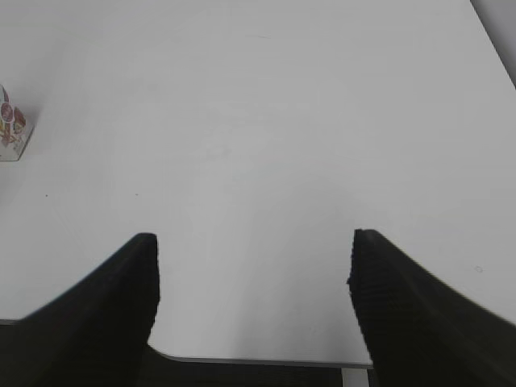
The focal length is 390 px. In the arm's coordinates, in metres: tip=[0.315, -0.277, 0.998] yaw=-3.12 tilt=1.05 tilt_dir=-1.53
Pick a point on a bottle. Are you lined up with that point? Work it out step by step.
Bottle: pixel (10, 128)
Going straight down, the gripper lands at: (258, 384)
Gap right in the picture ≈ -0.245 m
Gap up in the picture ≈ 0.229 m
Picture right, in the arm's axes = (cos(yaw), sin(yaw)) = (cos(-3.12), sin(-3.12)) = (-1.000, -0.022)
Picture up, in the arm's axes = (-sin(yaw), cos(yaw)) = (0.022, -1.000)
Move = gap right * picture right + gap up * picture up = -0.245 * (-1.000, -0.022) + 0.229 * (0.022, -1.000) = (0.250, -0.224) m
Target = tip + move = (0.315, -0.277) + (0.250, -0.224) = (0.565, -0.501) m
Distance to move = sqrt(0.250^2 + (-0.224)^2) = 0.336 m
Lined up (within 0.02 m)? 0.336 >= 0.02, so no
